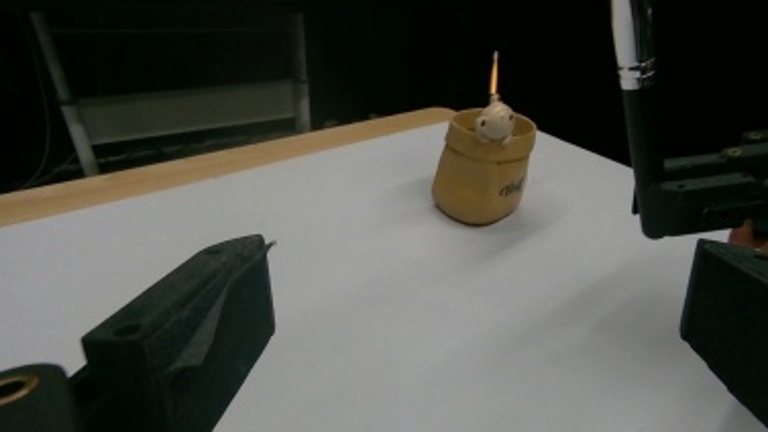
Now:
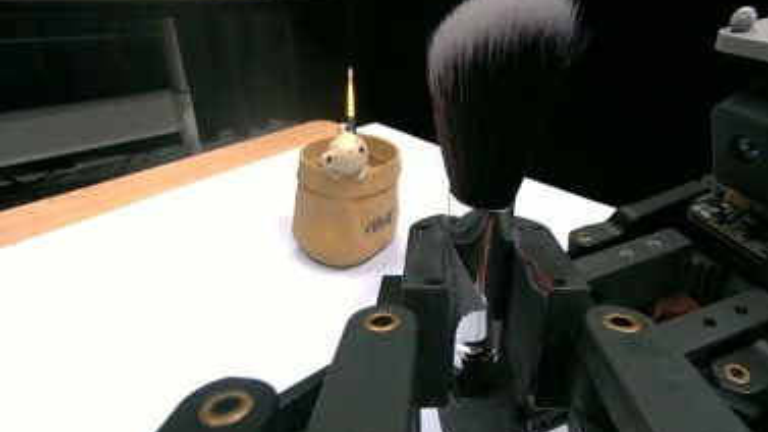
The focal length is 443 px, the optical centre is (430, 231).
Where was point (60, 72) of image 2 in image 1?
[207, 59]
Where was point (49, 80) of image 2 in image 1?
[198, 65]
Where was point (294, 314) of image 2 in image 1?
[434, 256]
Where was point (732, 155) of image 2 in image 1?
out of view
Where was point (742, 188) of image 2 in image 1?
out of view
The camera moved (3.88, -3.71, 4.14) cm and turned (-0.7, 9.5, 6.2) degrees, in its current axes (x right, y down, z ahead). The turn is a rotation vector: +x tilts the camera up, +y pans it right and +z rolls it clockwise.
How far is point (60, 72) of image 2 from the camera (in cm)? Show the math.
Match in image 1: (207, 59)
Lens distortion: small
Without the rotation = (207, 59) rotated by (0.7, -9.5, -6.2) degrees = (84, 65)
Parallax in x = 84 − 60 = 24 px
Pixels from centre = 84 − 430 = -346 px
Depth = (focal length × move right − pixels from centre × move ahead) ÷ parallax = (443 × 3.88 − (-346) × 4.14) ÷ 24 = (1718.84 − (-1432.44)) ÷ 24 = 3151.28 ÷ 24 = 131.3 cm
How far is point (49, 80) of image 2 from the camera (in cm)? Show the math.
Match in image 1: (198, 65)
Lens distortion: small
Without the rotation = (198, 65) rotated by (0.7, -9.5, -6.2) degrees = (73, 73)
Parallax in x = 73 − 49 = 24 px
Pixels from centre = 73 − 430 = -357 px
Depth = (focal length × move right − pixels from centre × move ahead) ÷ parallax = (443 × 3.88 − (-357) × 4.14) ÷ 24 = (1718.84 − (-1477.98)) ÷ 24 = 3196.82 ÷ 24 = 133.2 cm
